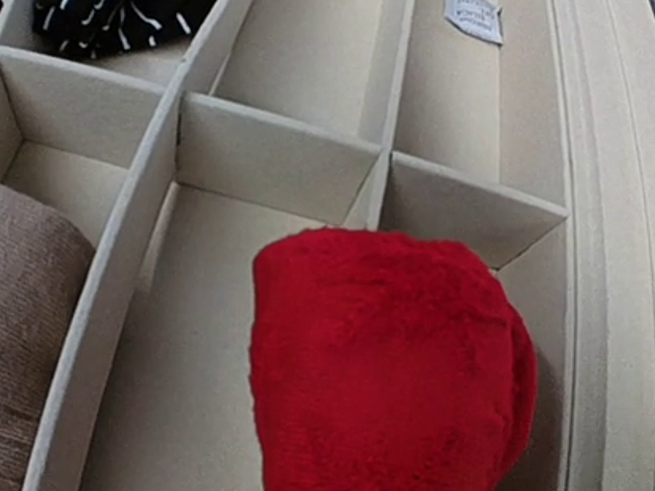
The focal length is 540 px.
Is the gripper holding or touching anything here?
No gripper fingers are visible in the photo, so I can't tell whether it is holding or touching anything.
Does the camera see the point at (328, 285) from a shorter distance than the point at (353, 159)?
yes
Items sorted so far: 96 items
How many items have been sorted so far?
96 items
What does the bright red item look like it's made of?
It looks like a soft, fuzzy knit fabric.
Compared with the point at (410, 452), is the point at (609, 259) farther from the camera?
yes
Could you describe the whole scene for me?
A pale beige organizer is split by dividers into several compartments. A red fabric bundle is in the foreground, with a brown ribbed bundle at the left and a black item with white marks at the top left. Some compartments are empty, and a small printed tag sits near the top right.
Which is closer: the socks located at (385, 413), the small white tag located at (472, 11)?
the socks
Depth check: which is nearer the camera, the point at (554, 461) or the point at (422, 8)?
the point at (554, 461)
